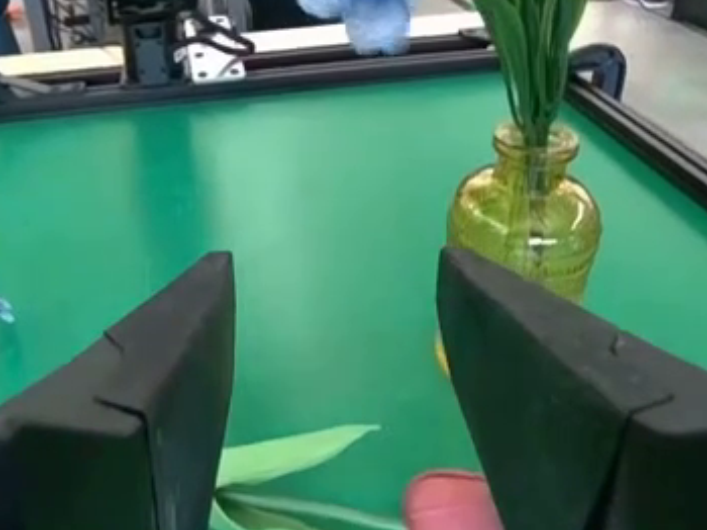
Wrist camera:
Viewing this photo on a small screen that starts at the top and scrolls down, which of the small yellow vase near (526, 213) or the red bud near (447, 508) comes into view last?
=> The red bud.
Which vertical line of a 3x3 composition grid lies closer to the small yellow vase near (526, 213): left or right?
=> Right.
